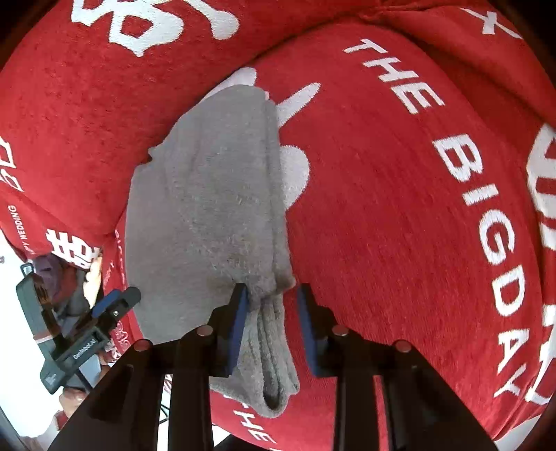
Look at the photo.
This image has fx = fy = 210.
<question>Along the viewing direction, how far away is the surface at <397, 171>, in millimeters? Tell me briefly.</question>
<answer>Along the camera's viewing axis, the surface at <397, 171> is 109 millimeters out.</answer>
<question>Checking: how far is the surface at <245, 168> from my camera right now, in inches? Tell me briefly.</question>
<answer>The range from the camera to the surface at <245, 168> is 6 inches.</answer>
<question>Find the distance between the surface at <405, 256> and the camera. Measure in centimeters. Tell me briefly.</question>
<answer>The distance between the lens and the surface at <405, 256> is 11 centimeters.</answer>
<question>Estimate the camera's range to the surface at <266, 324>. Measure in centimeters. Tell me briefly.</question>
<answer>The range from the camera to the surface at <266, 324> is 13 centimeters.</answer>
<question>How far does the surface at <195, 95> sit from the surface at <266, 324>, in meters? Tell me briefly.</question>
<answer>The distance from the surface at <266, 324> to the surface at <195, 95> is 0.24 meters.</answer>
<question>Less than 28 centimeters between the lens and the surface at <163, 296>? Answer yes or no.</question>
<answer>yes</answer>
